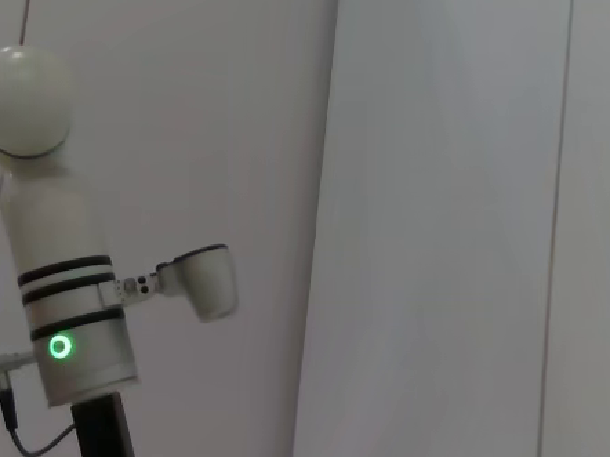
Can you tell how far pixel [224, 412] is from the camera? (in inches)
38.8in.
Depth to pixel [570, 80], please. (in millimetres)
650mm.
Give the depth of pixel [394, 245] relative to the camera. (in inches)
33.5in.
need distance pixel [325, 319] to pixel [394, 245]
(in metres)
0.156m.
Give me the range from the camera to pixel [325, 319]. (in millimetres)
959mm.
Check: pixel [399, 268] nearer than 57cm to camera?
No.
